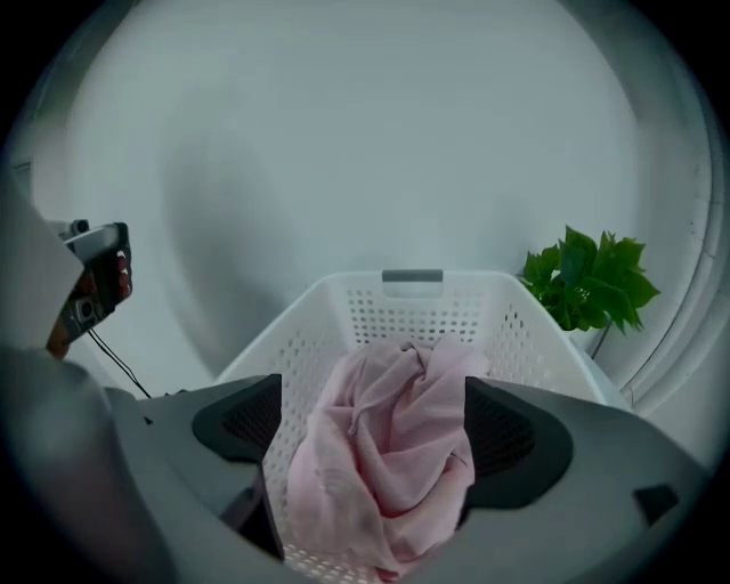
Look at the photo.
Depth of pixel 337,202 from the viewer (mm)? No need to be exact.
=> 295 millimetres
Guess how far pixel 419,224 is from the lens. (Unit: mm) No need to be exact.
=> 315 millimetres
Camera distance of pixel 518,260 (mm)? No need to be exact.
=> 348 millimetres
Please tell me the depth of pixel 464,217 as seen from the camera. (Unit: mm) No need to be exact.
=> 306 millimetres
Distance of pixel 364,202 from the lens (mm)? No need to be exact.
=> 296 millimetres
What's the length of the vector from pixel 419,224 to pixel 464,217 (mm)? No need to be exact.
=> 97 millimetres
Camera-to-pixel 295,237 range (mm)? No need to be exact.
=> 325 millimetres
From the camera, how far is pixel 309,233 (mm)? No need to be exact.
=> 322 millimetres
